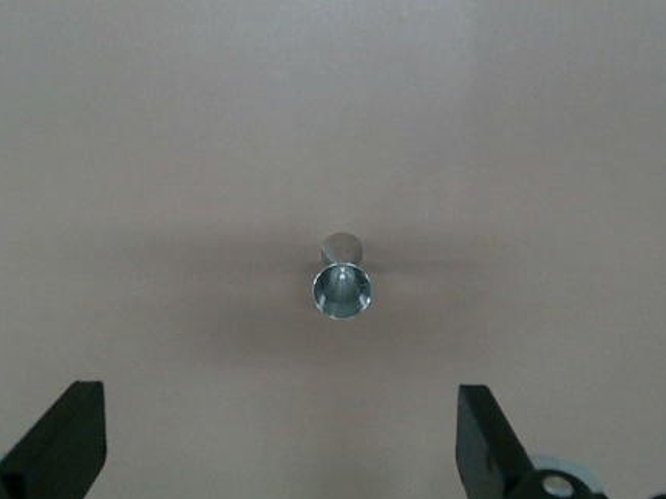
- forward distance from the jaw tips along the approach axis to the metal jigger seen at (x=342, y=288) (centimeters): 32.7
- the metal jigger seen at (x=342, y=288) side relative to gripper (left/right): right
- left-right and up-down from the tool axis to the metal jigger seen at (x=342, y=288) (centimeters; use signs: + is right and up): 2.6, -6.7
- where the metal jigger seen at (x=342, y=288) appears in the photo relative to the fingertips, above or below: above
